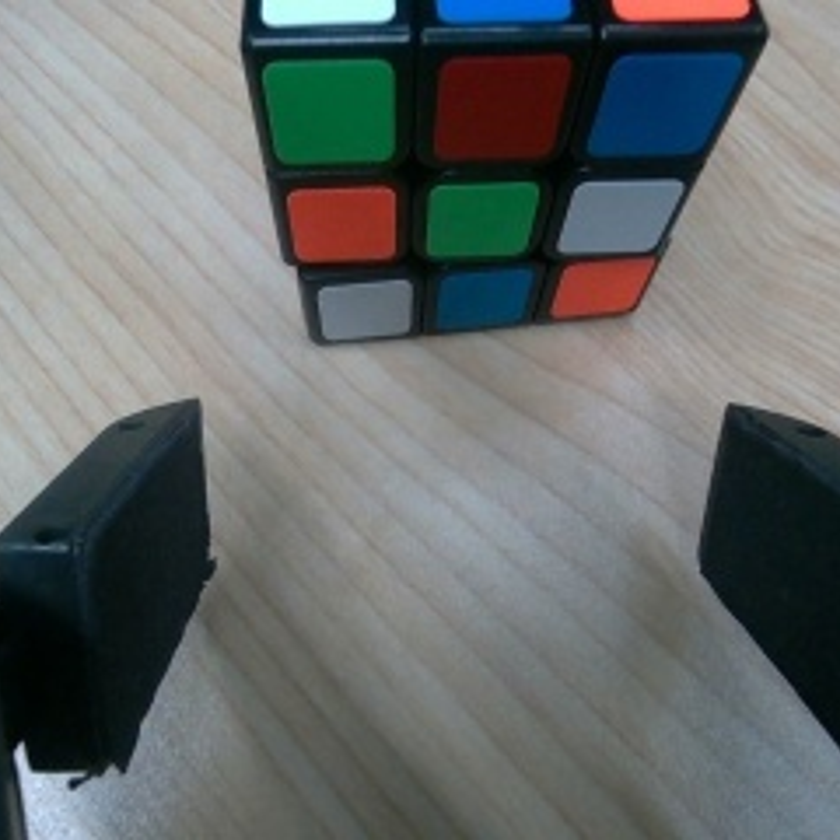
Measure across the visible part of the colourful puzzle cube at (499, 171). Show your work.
Physical span ~ 5.3 cm
Endpoints: (267, 171), (698, 171)
Span in pixels = 698 - 267 = 431 px
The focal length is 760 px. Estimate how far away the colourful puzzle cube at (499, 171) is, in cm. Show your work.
Distance = focal length * physical span / span in pixels = 760 * 5.3 / 431 = 9.3 cm
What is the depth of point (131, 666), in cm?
7.0
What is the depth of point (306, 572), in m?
0.111
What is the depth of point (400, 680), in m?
0.104
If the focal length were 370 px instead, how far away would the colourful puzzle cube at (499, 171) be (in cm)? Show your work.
Distance = focal length * physical span / span in pixels = 370 * 5.3 / 431 = 4.5 cm
